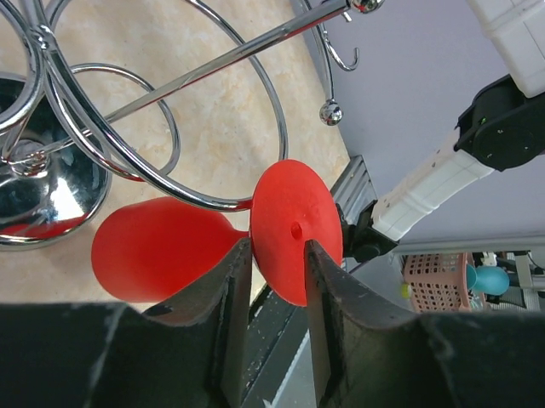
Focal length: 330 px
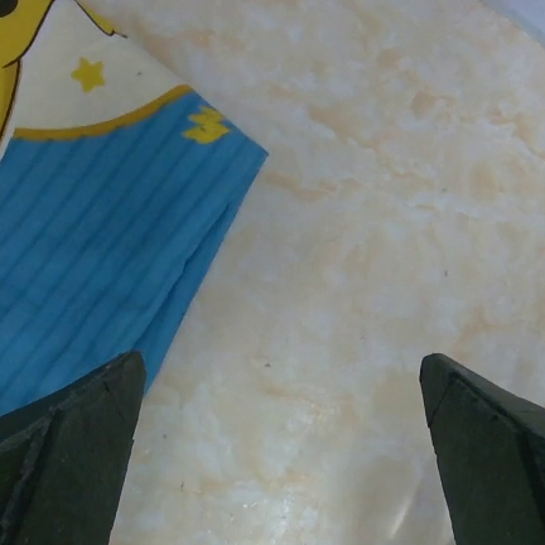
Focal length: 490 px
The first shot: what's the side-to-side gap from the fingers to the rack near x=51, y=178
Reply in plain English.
Roughly 8 inches left for the rack near x=51, y=178.
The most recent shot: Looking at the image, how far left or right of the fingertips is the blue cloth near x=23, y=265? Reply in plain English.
Around 5 inches left.
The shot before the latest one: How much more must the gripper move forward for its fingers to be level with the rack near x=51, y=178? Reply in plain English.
5 inches along the approach axis.
